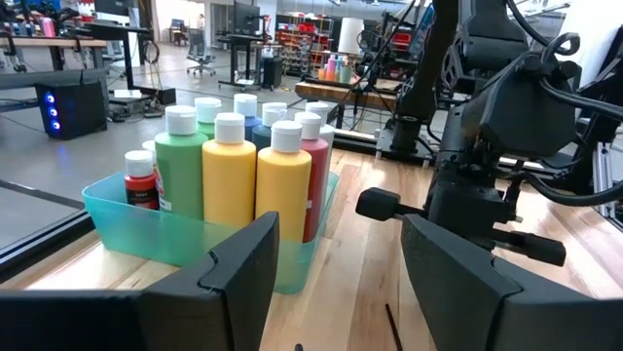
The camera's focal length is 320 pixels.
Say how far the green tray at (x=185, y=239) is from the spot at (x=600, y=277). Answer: 53.6 centimeters.
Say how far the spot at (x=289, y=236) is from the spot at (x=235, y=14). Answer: 443.5 centimeters.
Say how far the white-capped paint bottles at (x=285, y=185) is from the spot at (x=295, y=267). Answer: 8.9 centimeters.
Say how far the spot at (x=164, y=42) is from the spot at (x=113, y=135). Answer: 231.6 centimeters.
